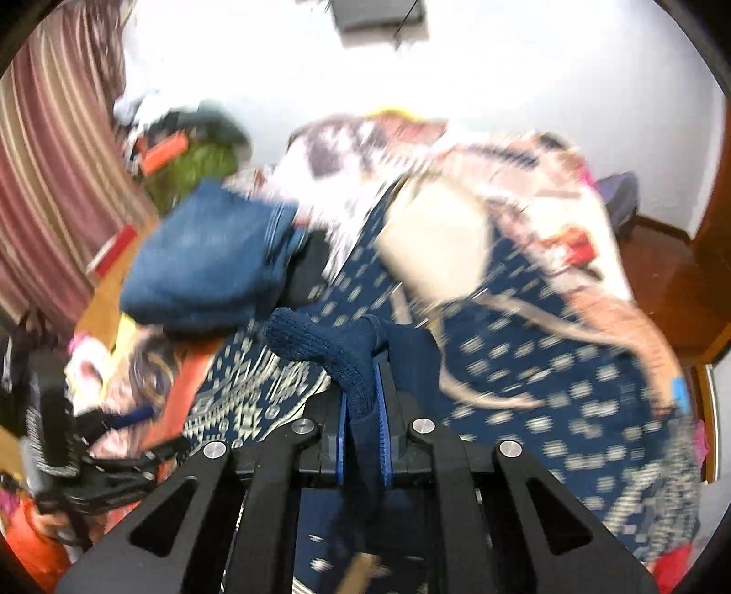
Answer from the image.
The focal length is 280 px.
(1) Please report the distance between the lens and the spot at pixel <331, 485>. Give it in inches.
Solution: 2.5 inches
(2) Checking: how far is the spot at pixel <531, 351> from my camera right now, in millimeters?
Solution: 184 millimeters
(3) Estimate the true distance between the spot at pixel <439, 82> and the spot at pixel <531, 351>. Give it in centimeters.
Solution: 132.5 centimeters
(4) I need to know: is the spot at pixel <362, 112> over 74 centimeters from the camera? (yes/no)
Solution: yes
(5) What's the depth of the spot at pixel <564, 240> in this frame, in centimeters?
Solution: 38.4 centimeters
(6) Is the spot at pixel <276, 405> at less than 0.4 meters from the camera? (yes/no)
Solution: yes
